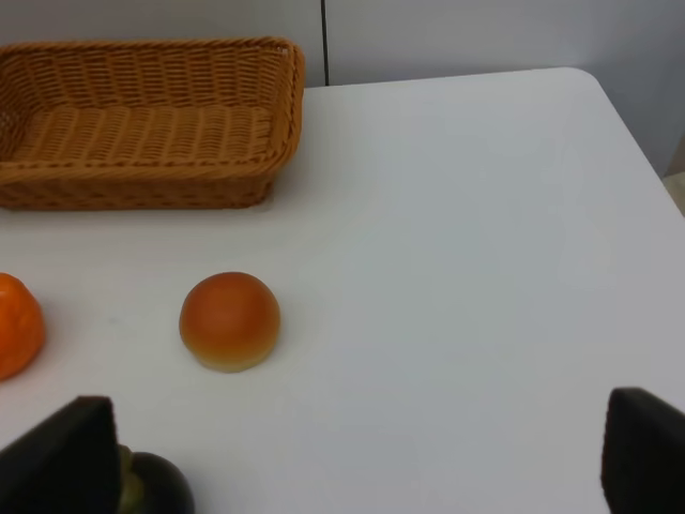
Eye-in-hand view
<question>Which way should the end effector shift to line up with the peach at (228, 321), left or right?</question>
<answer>left</answer>
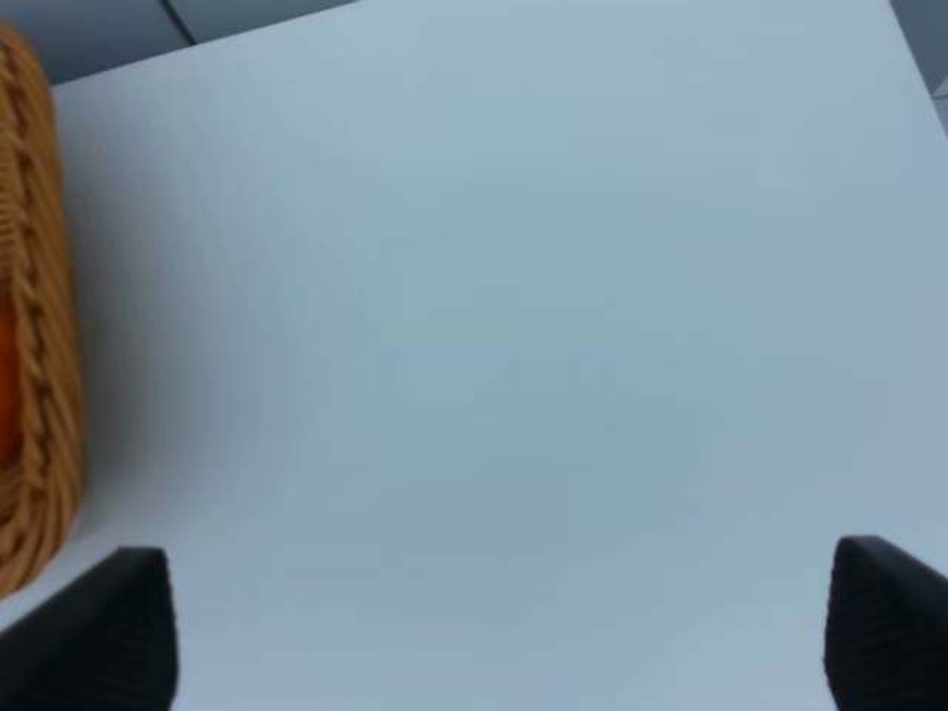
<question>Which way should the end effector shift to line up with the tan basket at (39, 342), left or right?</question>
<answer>left</answer>
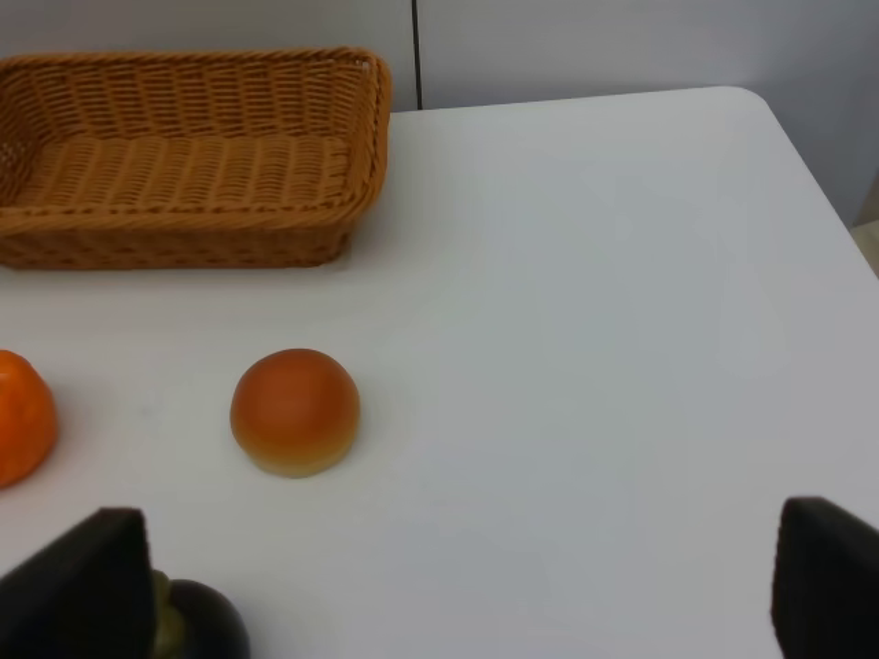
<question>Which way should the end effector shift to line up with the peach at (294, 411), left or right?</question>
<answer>left</answer>
